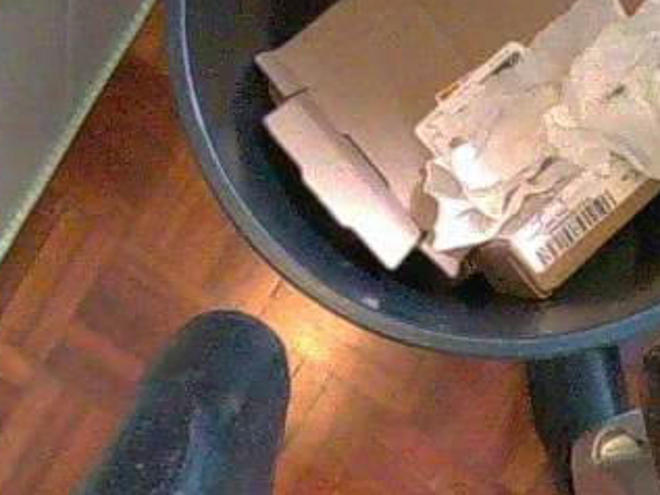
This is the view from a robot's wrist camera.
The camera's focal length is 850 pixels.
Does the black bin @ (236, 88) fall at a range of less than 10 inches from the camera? no
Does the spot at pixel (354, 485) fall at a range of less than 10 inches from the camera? no
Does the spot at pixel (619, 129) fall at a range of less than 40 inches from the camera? yes
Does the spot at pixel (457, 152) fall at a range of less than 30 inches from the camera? yes
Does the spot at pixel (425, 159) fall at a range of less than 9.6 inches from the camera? no
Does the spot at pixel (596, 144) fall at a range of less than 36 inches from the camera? yes
